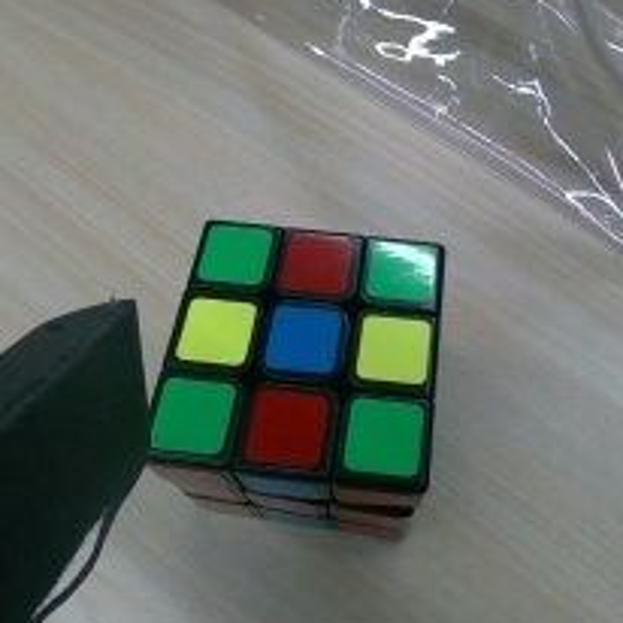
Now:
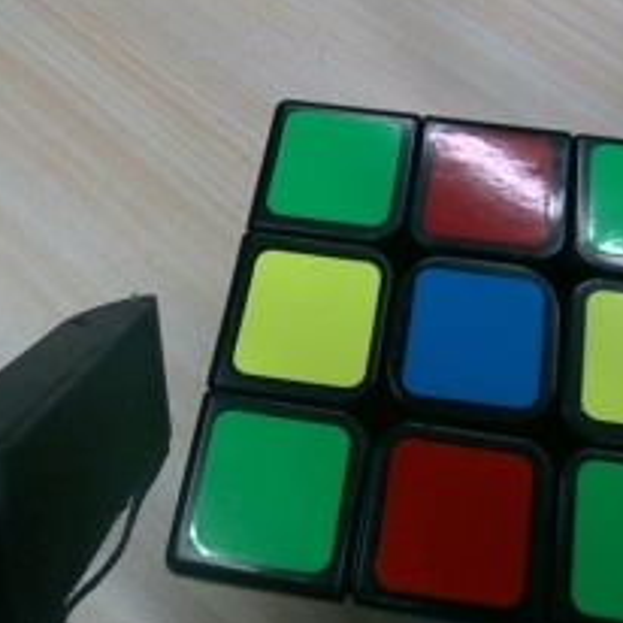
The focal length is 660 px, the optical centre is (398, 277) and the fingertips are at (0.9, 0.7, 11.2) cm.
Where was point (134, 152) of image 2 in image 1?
[114, 253]
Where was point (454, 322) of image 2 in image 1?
[293, 332]
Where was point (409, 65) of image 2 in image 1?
[306, 193]
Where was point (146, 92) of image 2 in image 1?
[123, 212]
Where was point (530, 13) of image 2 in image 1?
[389, 159]
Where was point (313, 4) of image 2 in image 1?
[242, 154]
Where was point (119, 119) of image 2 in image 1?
[104, 230]
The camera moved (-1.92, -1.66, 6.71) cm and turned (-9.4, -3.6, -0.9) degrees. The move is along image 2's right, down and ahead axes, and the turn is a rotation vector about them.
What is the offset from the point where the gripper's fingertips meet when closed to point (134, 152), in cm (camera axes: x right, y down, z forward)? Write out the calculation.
Same point in image 1: (114, 253)
Lens distortion: small
Without the rotation = (114, 253) rotated by (9.4, 3.6, 0.9) degrees = (158, 141)
Parallax in x = 158 − 134 = 24 px
Pixels from centre = 158 − 398 = -240 px
Depth = (focal length × move right − pixels from centre × move ahead) ÷ parallax = (660 × (-1.92) − (-240) × 6.71) ÷ 24 = (-1267.2 − (-1610.4)) ÷ 24 = 343.2 ÷ 24 = 14.3 cm
Right of the camera = (x − centre x) × depth ÷ focal length = (134 − 398) × 14.3 ÷ 660 = -5.7 cm
Down from the camera = (y − centre y) × depth ÷ focal length = (152 − 277) × 14.3 ÷ 660 = -2.7 cm
From the fingertips = (right, down, depth) − fingertips = (-5.7, -2.7, 14.3) − (0.9, 0.7, 11.2) = (-6.6, -3.4, 3.1) cm
Is that point where the fingertips would close? no
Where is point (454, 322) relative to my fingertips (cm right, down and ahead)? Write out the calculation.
Same point in image 1: (293, 332)
Lens distortion: small
Without the rotation = (293, 332) rotated by (9.4, 3.6, 0.9) degrees = (335, 222)
Parallax in x = 335 − 454 = -119 px
Pixels from centre = 335 − 398 = -63 px
Depth = (focal length × move right − pixels from centre × move ahead) ÷ parallax = (660 × (-1.92) − (-63) × 6.71) ÷ (-119) = (-1267.2 − (-422.73)) ÷ (-119) = -844.47 ÷ (-119) = 7.1 cm
Right of the camera = (x − centre x) × depth ÷ focal length = (454 − 398) × 7.1 ÷ 660 = 0.6 cm
Down from the camera = (y − centre y) × depth ÷ focal length = (322 − 277) × 7.1 ÷ 660 = 0.5 cm
From the fingertips = (right, down, depth) − fingertips = (0.6, 0.5, 7.1) − (0.9, 0.7, 11.2) = (-0.3, -0.2, -4.1) cm
Is that point where the fingertips would close? maybe
